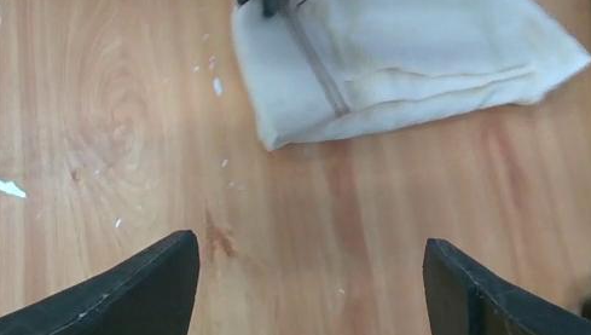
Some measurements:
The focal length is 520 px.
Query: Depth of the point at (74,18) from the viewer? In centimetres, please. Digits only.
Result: 25.2
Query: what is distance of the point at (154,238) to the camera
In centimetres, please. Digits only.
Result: 23.4
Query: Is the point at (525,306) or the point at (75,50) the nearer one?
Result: point at (525,306)
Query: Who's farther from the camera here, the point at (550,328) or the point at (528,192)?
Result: point at (528,192)
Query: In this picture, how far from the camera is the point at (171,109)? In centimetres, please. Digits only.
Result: 25.0
